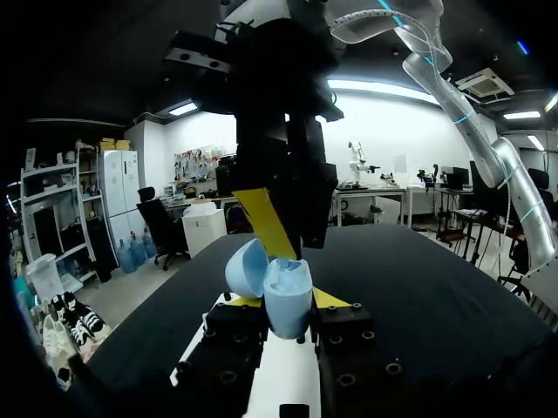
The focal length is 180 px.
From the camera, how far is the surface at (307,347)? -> 17.2cm
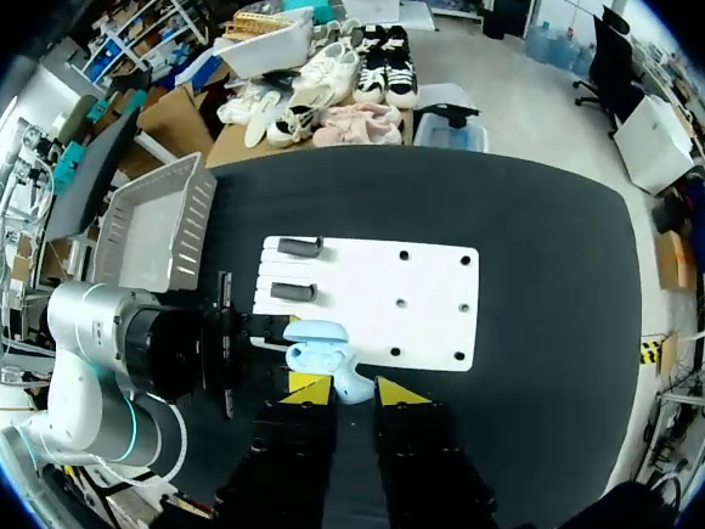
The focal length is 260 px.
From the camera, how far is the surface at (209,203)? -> 41.2cm
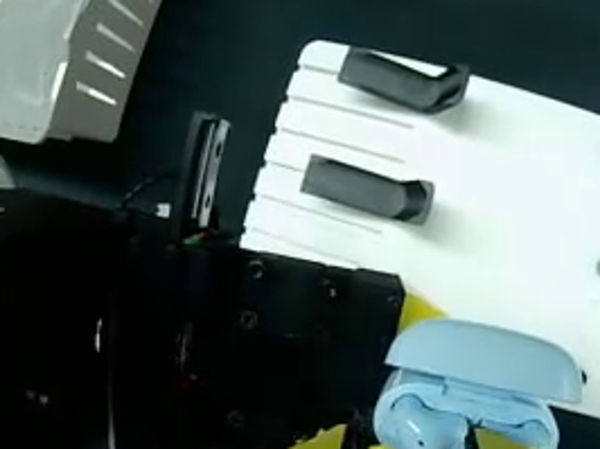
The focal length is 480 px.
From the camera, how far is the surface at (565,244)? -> 21.7cm
